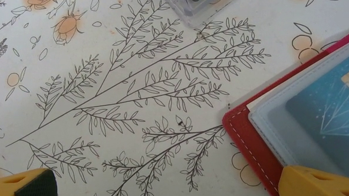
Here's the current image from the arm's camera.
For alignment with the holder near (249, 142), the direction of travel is right.
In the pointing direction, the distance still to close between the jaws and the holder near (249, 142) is 2 centimetres.
